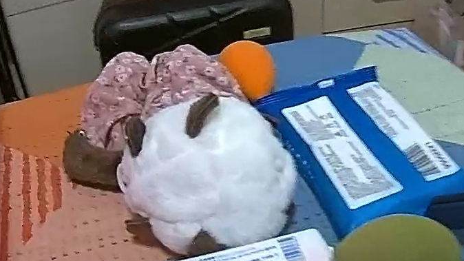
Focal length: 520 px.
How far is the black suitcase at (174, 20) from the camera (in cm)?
90.6
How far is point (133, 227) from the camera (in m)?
0.242
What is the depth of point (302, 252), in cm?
22.2
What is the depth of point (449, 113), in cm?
34.0
